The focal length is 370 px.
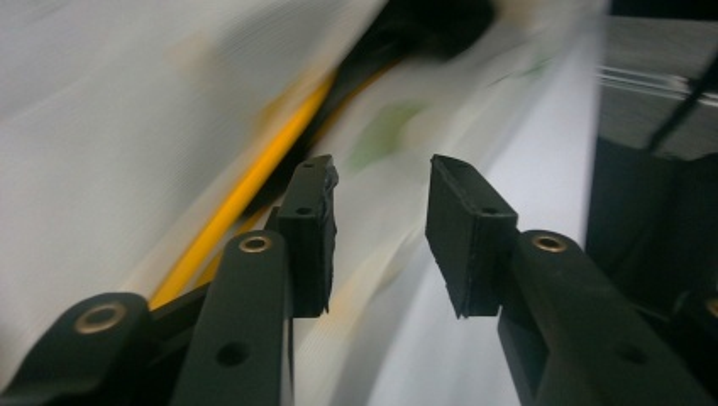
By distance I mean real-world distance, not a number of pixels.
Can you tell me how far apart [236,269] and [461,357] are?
0.390ft

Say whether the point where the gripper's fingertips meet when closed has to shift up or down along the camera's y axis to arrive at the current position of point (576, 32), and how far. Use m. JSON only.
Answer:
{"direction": "up", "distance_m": 0.116}

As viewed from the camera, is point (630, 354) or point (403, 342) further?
point (403, 342)

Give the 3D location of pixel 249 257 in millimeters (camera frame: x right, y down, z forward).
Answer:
(-21, 11, 71)

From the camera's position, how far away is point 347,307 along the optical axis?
16.7 cm

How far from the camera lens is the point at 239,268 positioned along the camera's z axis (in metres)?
0.068

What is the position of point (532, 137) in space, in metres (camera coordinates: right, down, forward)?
(0.100, -0.038, 0.212)

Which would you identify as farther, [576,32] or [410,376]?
[576,32]

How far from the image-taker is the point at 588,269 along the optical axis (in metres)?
0.068

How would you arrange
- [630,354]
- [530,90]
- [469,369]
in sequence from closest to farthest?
1. [630,354]
2. [469,369]
3. [530,90]

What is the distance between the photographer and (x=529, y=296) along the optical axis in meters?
0.067

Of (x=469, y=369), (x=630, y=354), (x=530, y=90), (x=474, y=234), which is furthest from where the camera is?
(x=530, y=90)

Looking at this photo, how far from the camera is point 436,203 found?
0.338ft

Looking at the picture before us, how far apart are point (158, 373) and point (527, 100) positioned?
0.235m

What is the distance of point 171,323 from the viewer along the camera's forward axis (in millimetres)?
66

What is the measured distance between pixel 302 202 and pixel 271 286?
26 millimetres

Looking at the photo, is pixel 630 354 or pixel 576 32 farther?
pixel 576 32

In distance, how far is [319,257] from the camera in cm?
8.2

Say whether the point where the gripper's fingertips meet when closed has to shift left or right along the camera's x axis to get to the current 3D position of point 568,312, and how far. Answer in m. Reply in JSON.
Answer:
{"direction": "right", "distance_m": 0.028}

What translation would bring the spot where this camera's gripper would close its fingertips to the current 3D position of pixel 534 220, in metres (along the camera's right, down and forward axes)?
(0.083, 0.013, 0.075)

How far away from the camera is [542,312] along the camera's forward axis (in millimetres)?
62

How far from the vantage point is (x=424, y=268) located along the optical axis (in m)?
0.175

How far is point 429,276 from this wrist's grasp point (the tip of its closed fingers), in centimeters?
8.1

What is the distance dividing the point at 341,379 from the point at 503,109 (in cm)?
17.6

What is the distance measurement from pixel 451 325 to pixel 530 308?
0.099 m

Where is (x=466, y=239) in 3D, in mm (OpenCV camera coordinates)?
(24, 8, 81)

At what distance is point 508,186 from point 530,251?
131 mm
